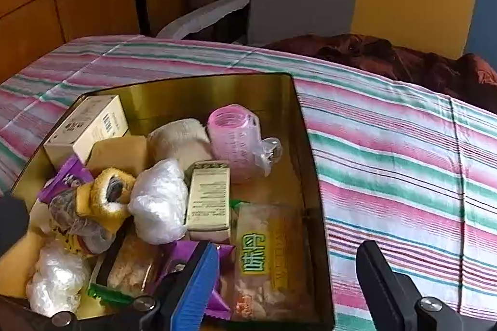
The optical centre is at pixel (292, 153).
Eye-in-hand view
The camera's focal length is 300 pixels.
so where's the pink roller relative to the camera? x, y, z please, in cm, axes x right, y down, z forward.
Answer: (-4.0, -2.6, 23.6)
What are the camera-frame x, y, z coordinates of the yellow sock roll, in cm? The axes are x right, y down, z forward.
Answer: (-12.7, 1.9, 18.8)
